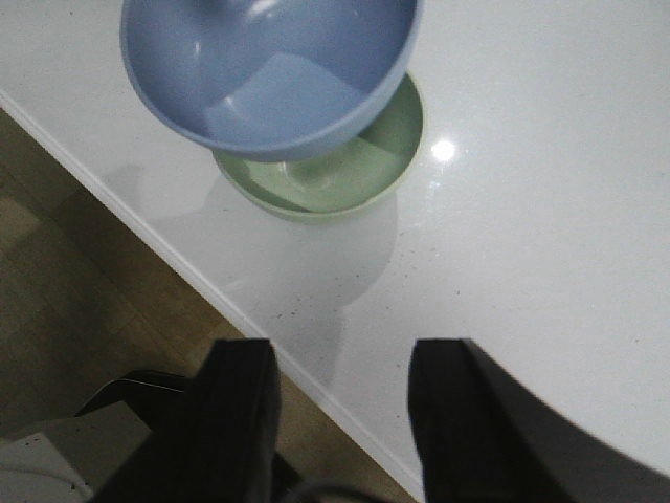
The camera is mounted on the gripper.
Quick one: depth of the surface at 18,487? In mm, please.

639 mm, roughly.

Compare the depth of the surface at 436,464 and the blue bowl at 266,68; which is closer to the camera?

The surface at 436,464 is closer to the camera.

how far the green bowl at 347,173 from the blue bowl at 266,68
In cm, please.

Estimated: 9 cm.

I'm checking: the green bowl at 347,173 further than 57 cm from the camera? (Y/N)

N

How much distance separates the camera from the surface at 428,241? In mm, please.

Somewhere near 350 mm.

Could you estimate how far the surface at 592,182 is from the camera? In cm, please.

Close to 36 cm.

